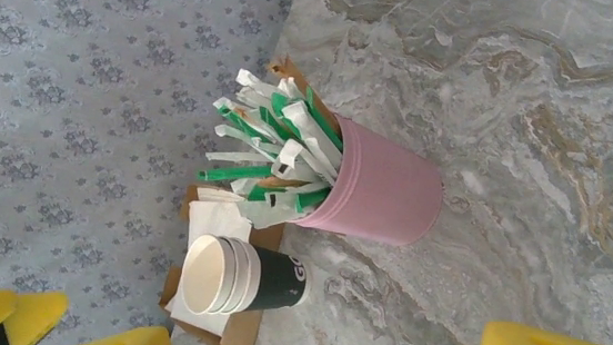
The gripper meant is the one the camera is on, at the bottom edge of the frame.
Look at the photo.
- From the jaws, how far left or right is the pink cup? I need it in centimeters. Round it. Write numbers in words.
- Right by six centimetres
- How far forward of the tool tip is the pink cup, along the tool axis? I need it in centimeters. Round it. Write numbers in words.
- Twenty-eight centimetres
